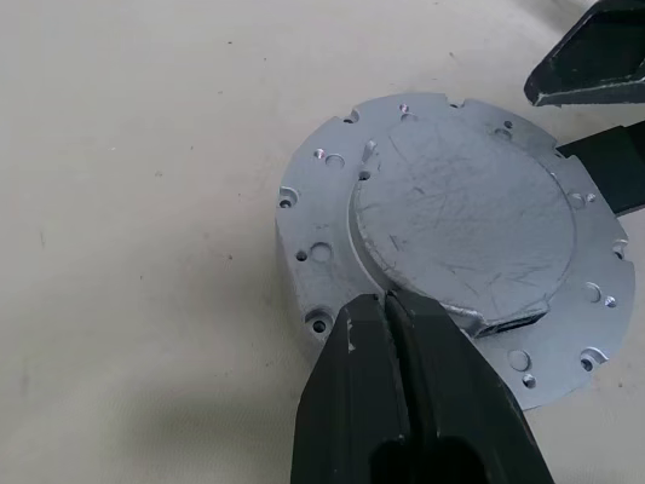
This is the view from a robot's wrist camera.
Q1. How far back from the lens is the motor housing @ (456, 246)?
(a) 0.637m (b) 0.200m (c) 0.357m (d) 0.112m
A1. d

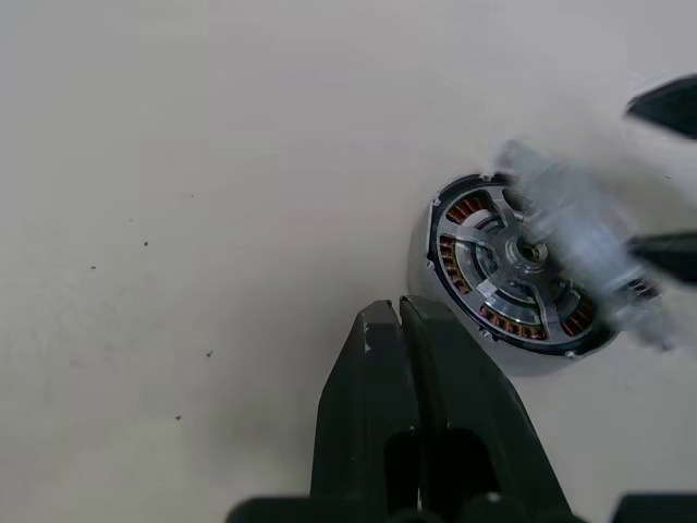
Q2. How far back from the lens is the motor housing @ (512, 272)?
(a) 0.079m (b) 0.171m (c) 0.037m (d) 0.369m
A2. b

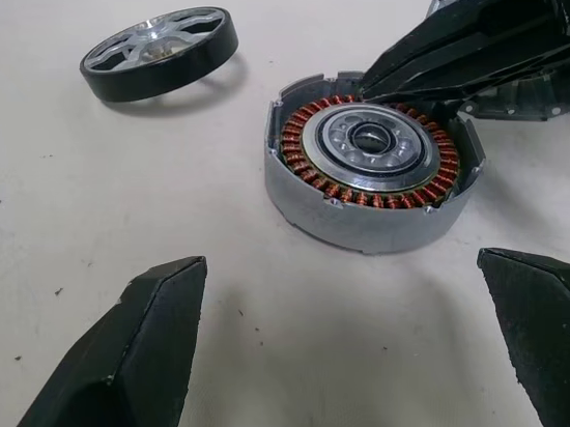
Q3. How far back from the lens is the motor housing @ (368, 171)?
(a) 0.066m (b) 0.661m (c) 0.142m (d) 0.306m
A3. c

